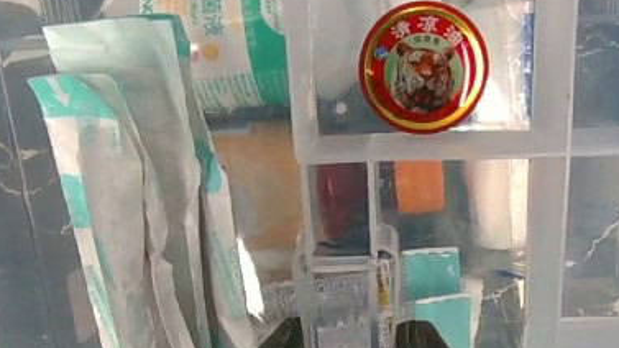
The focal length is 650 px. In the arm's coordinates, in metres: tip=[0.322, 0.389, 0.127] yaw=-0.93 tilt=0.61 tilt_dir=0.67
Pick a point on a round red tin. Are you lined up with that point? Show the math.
Round red tin: at (424, 66)
Spot straight below the gripper: (355, 329)
Gap right in the image ≈ 0.014 m
Gap up in the image ≈ 0.059 m
Image right, in the arm's axes = (cos(yaw), sin(yaw)) = (cos(-0.93), sin(-0.93)) = (0.598, -0.802)
Image up, in the arm's axes = (-sin(yaw), cos(yaw)) = (0.802, 0.598)
Move = gap right * image right + gap up * image up = 0.014 * (0.598, -0.802) + 0.059 * (0.802, 0.598) = (0.056, 0.024) m
Target = tip + move = (0.322, 0.389) + (0.056, 0.024) = (0.378, 0.413) m
Distance to move = sqrt(0.056^2 + 0.024^2) = 0.061 m
Lined up (within 0.02 m)? 0.061 >= 0.02, so no
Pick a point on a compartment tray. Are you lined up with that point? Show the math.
Compartment tray: at (554, 145)
Spot straight below the gripper: (355, 329)
Gap right in the image ≈ 0.040 m
Gap up in the image ≈ 0.044 m
Image right, in the arm's axes = (cos(yaw), sin(yaw)) = (cos(-0.93), sin(-0.93)) = (0.598, -0.802)
Image up, in the arm's axes = (-sin(yaw), cos(yaw)) = (0.802, 0.598)
Move = gap right * image right + gap up * image up = 0.040 * (0.598, -0.802) + 0.044 * (0.802, 0.598) = (0.059, -0.006) m
Target = tip + move = (0.322, 0.389) + (0.059, -0.006) = (0.381, 0.383) m
Distance to move = sqrt(0.059^2 + (-0.006)^2) = 0.059 m
Lined up (within 0.02 m)? 0.059 >= 0.02, so no
